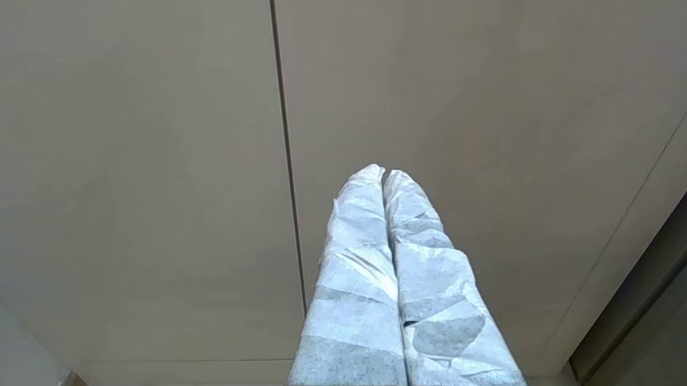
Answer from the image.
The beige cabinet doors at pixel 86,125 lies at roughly 22.2 inches from the camera.
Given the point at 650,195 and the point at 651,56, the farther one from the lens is the point at 650,195.
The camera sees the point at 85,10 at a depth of 18.4 inches.
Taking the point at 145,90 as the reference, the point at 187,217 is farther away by 5.7 inches.
